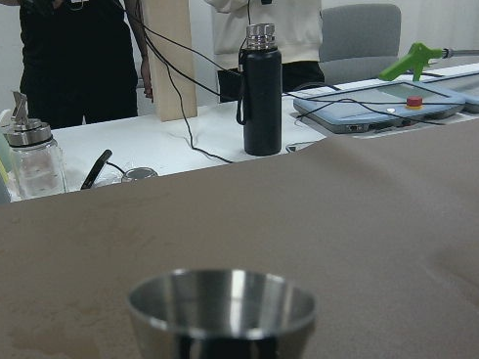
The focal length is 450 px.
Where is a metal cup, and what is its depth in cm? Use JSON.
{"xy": [222, 335], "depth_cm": 17.2}
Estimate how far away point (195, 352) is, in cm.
17.4
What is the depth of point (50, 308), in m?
0.327
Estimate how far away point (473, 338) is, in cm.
26.4
